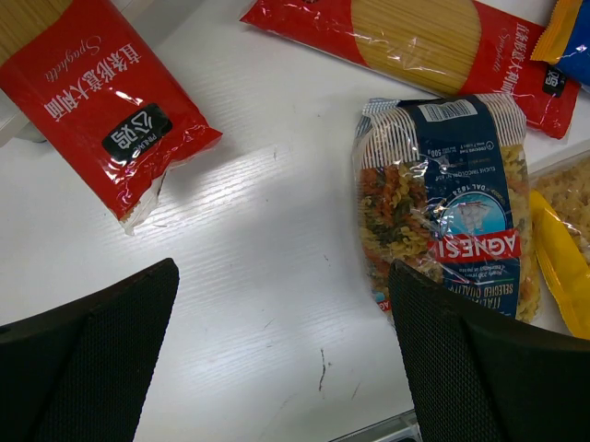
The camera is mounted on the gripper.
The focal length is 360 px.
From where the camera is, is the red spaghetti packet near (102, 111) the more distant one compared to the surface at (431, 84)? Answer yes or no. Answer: No
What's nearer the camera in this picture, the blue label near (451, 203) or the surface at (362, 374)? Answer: The blue label near (451, 203)
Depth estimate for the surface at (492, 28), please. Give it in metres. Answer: 0.292 m
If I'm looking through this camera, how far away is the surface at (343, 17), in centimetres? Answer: 27.9 cm
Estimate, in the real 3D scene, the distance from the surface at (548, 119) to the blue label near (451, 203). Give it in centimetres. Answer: 13.2 cm
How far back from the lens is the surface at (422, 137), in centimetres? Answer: 26.4 cm
